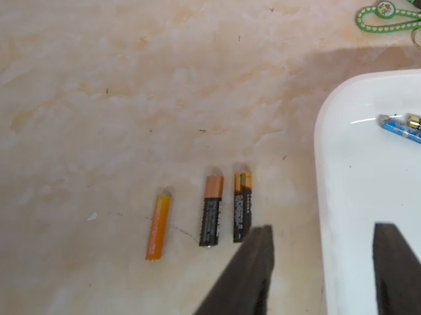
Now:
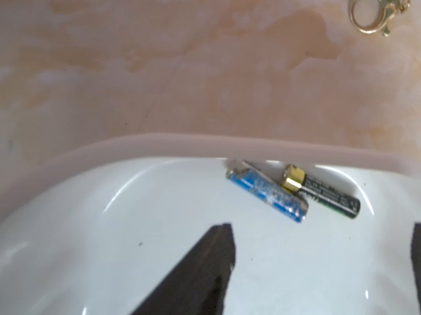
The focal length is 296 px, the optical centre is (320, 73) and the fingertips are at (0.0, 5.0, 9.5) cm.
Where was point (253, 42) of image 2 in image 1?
[371, 67]
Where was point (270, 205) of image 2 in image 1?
[405, 137]
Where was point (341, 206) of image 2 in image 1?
out of view
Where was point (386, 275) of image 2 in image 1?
out of view
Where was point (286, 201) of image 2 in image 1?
[414, 132]
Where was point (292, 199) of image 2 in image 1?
[416, 131]
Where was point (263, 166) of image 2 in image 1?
[396, 118]
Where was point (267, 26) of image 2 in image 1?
[375, 58]
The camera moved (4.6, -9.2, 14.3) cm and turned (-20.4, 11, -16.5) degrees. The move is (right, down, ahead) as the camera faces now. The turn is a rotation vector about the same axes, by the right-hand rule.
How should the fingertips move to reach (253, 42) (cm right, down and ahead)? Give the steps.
In image 1: (371, 67)
Lens distortion: small
With the camera's turn undone = (371, 67) rotated by (20.4, -11, 16.5) degrees = (331, -34)
Parallax in x = 331 - 253 = 78 px
Pixels from centre = 331 - 320 = 11 px
Depth = (focal length · move right - pixels from centre · move ahead) / parallax = (296 · 4.6 - 11 · 14.3) / 78 = (1361.6 - 157.3) / 78 = 1204.3 / 78 = 15.4 cm
Right of the camera = (x - centre x) · depth / focal length = (253 - 320) · 15.4 / 296 = -3.5 cm
Down from the camera = (y - centre y) · depth / focal length = (42 - 73) · 15.4 / 296 = -1.6 cm
Offset = (right, down, depth) - fingertips = (-3.5, -1.6, 15.4) - (0.0, 5.0, 9.5) = (-3.5, -6.6, 5.9) cm
Between the fingers? no
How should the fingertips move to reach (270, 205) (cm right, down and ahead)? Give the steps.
In image 1: (405, 137)
Lens distortion: small
With the camera's turn undone = (405, 137) rotated by (20.4, -11, 16.5) degrees = (339, 44)
Parallax in y = 44 - 205 = -161 px
Pixels from centre = 44 - 73 = -29 px
Depth = (focal length · move down - pixels from centre · move ahead) / parallax = (296 · (-9.2) - (-29) · 14.3) / (-161) = (-2723.2 - (-414.7)) / (-161) = -2308.5 / (-161) = 14.3 cm
Right of the camera ≈ -2.5 cm
Down from the camera ≈ 6.0 cm
Offset = (right, down, depth) - fingertips = (-2.5, 6.0, 14.3) - (0.0, 5.0, 9.5) = (-2.5, 1.0, 4.8) cm
Between the fingers? no
